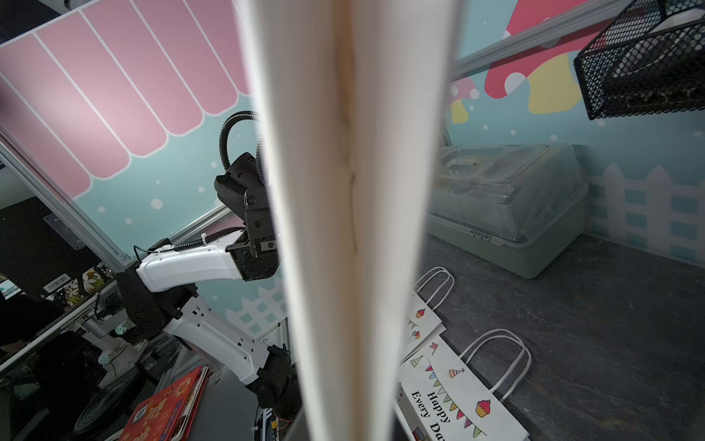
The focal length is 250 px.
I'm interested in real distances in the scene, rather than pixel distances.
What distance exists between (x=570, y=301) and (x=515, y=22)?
521 mm

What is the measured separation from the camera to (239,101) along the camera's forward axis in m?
0.682

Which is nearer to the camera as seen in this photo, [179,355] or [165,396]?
[165,396]

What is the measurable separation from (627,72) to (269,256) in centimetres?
47.1

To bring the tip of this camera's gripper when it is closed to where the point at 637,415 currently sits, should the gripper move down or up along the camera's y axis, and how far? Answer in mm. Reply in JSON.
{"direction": "down", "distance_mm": 194}

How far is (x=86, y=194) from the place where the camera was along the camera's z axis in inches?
24.75

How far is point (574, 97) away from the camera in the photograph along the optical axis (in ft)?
1.559

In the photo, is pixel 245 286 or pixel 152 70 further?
pixel 245 286

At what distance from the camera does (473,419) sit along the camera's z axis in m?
0.065

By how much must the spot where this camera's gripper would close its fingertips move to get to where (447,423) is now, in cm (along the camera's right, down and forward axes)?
(16.2, 26.5, 30.2)

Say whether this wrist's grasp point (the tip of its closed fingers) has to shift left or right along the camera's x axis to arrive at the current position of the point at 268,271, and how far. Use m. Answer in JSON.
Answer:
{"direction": "left", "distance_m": 0.116}

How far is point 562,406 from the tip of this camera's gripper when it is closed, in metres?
0.464

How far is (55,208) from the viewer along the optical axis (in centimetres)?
60.0

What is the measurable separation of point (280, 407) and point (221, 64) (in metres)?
0.785

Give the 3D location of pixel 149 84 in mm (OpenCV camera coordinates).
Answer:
(-497, -300, 617)

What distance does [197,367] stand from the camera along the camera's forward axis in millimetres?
804

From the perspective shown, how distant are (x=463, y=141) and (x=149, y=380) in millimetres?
1604

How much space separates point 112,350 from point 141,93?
42.16 inches

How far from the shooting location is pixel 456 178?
61.3 cm

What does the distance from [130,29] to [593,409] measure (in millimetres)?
1112

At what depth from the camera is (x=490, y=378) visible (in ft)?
1.414

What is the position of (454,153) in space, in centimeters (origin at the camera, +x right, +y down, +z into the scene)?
(31.9, -16.7, 73.5)

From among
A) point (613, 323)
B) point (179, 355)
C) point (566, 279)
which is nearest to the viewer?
point (613, 323)

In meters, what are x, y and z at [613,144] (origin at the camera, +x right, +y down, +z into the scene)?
(0.496, -0.119, 0.459)

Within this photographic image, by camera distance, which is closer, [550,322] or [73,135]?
[550,322]

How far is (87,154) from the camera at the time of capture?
612 mm

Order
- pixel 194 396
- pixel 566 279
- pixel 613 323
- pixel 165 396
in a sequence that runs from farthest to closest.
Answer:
pixel 165 396
pixel 194 396
pixel 566 279
pixel 613 323
